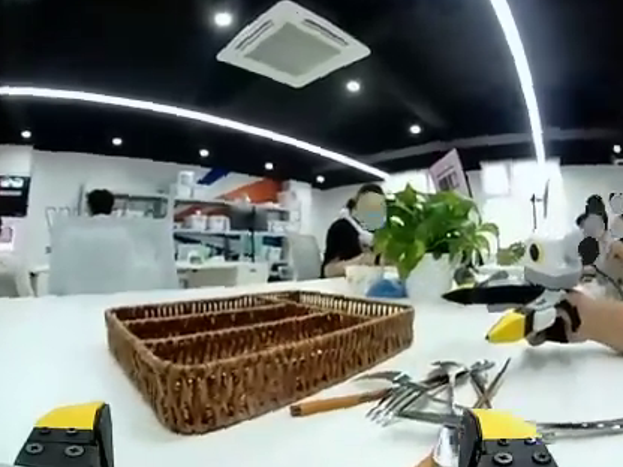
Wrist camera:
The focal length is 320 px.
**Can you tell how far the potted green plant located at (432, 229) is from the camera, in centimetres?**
Approx. 76 cm.

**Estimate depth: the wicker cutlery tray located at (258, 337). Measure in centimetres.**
Approx. 32 cm.

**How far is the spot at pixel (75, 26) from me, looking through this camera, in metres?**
Approx. 1.59 m.

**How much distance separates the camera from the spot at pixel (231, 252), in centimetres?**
Approx. 409 cm.

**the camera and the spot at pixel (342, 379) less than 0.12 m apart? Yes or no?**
No.

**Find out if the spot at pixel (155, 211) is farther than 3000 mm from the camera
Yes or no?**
Yes.

